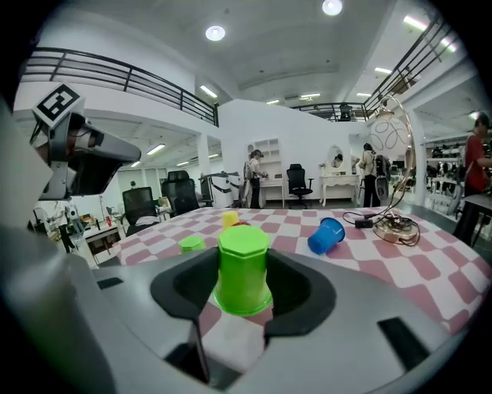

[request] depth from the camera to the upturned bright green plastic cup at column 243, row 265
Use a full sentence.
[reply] The upturned bright green plastic cup at column 243, row 265 appears at a camera distance of 7 cm.
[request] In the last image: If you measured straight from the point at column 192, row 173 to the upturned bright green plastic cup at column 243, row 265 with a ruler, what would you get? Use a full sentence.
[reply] Measured point to point, the point at column 192, row 173 and the upturned bright green plastic cup at column 243, row 265 are 709 cm apart.
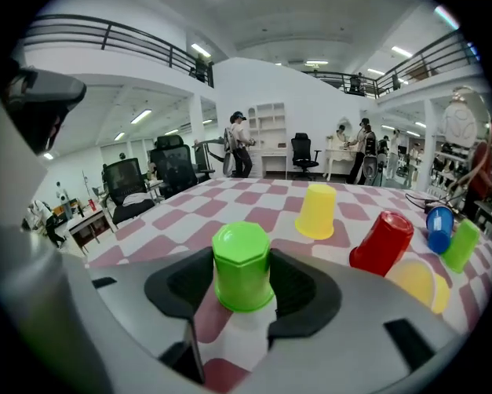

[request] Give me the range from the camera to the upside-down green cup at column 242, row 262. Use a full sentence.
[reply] Seen from the camera, the upside-down green cup at column 242, row 262 lies at a depth of 7 cm.
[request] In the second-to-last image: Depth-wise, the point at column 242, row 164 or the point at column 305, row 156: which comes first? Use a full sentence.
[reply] Measured from the camera, the closer of the point at column 242, row 164 and the point at column 305, row 156 is the point at column 305, row 156.
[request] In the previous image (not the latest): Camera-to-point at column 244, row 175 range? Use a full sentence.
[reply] Looking through the camera, the point at column 244, row 175 is about 269 cm away.
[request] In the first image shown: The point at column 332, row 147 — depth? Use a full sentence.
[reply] From where the picture was taken, the point at column 332, row 147 is about 258 cm away.
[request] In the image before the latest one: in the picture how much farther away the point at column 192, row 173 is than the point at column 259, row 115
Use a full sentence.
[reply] From the viewpoint, the point at column 192, row 173 is farther than the point at column 259, row 115 by approximately 322 cm.
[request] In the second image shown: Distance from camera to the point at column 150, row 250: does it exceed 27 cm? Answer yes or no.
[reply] No.
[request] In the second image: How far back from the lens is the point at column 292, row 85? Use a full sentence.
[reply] Seen from the camera, the point at column 292, row 85 lies at a depth of 214 cm.
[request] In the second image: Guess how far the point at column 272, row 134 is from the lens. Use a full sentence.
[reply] Looking through the camera, the point at column 272, row 134 is about 282 cm away.
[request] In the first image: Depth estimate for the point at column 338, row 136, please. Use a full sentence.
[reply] In camera coordinates, the point at column 338, row 136 has a depth of 248 cm.
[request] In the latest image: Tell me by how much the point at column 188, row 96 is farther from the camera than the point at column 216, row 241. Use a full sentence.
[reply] The extra depth of the point at column 188, row 96 over the point at column 216, row 241 is 218 cm.
